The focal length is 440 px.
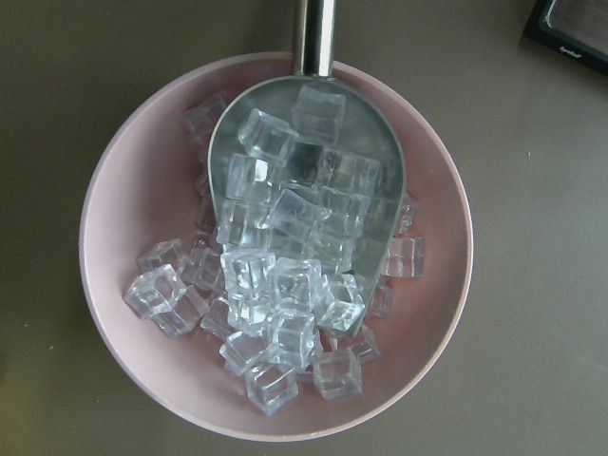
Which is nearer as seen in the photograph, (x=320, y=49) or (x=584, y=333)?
(x=320, y=49)

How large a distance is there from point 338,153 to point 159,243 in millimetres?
132

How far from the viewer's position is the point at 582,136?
1.056ft

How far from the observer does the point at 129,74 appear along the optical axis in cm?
30.5

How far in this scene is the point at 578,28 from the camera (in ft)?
1.006

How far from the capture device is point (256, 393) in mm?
252

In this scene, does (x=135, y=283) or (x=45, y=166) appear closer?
(x=135, y=283)

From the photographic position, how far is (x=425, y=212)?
0.263m

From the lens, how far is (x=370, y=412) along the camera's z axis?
0.234m

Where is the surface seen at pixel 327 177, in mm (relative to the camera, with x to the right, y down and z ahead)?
(12, -26, 232)

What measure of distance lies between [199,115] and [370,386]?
0.181 m

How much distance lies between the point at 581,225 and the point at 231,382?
27.7cm

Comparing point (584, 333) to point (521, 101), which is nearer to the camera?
point (521, 101)

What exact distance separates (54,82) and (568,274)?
399mm

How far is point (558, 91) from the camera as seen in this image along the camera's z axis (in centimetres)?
31.8

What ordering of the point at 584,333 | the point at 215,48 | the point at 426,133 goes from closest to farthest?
1. the point at 426,133
2. the point at 215,48
3. the point at 584,333

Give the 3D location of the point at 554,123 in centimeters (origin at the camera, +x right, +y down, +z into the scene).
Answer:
(18.2, -7.6, 32.0)

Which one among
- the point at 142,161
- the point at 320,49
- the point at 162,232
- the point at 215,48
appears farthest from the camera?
the point at 215,48

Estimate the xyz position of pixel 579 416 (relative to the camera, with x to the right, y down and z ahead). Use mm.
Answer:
(217, 150, 345)

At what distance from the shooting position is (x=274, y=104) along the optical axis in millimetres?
216

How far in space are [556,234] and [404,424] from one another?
0.185m

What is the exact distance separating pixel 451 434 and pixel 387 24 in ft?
1.023

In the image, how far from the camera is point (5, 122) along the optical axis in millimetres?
305
